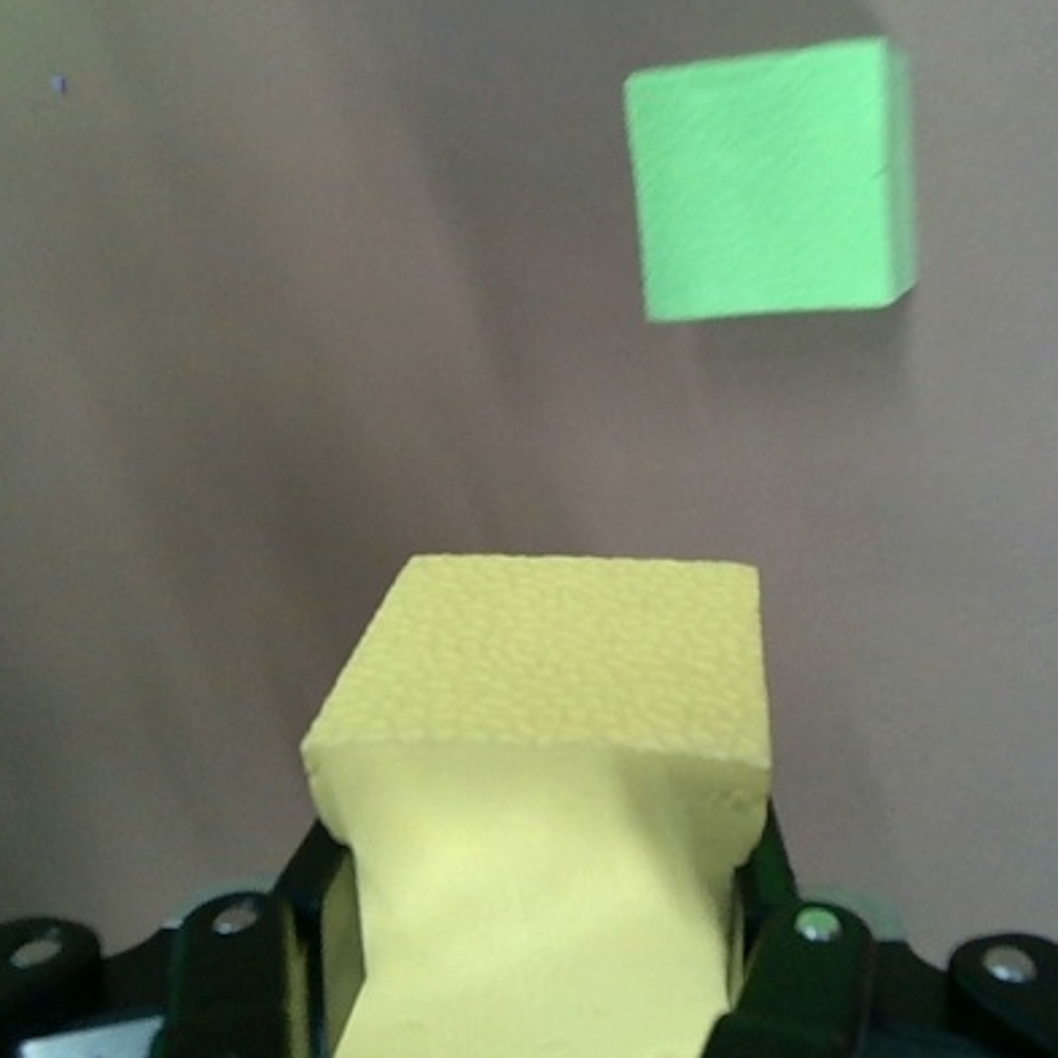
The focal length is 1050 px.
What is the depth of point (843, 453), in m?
0.32
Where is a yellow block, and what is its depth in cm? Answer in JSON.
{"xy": [537, 749], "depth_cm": 12.8}
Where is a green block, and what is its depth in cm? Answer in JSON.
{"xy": [776, 189], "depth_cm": 24.2}
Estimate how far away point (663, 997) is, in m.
0.14
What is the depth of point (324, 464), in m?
0.38
